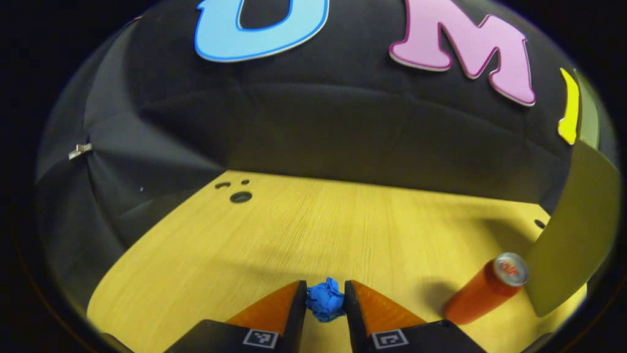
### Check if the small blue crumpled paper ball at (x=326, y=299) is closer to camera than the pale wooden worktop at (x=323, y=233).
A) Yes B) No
A

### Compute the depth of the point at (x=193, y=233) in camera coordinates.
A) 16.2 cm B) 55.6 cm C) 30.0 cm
C

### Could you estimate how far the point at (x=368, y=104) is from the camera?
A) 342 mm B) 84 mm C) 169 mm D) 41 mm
A

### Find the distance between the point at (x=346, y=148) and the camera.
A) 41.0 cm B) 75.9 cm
A

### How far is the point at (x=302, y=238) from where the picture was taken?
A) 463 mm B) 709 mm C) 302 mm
C

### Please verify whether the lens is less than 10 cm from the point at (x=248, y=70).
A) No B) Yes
A

